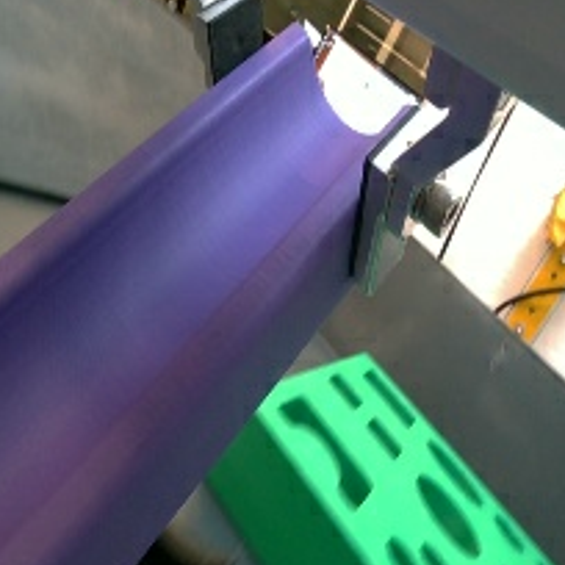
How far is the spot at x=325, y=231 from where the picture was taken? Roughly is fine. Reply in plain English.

Looking through the camera, the spot at x=325, y=231 is about 0.11 m away.

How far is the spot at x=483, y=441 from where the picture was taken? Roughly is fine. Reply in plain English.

Looking through the camera, the spot at x=483, y=441 is about 0.48 m away.

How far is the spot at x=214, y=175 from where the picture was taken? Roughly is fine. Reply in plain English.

Looking through the camera, the spot at x=214, y=175 is about 0.13 m away.

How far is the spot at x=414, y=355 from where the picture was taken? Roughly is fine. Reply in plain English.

Looking through the camera, the spot at x=414, y=355 is about 0.52 m away.

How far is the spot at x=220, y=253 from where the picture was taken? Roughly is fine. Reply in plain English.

Looking through the camera, the spot at x=220, y=253 is about 0.12 m away.

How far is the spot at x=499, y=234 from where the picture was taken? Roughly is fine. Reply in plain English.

Looking through the camera, the spot at x=499, y=234 is about 0.56 m away.

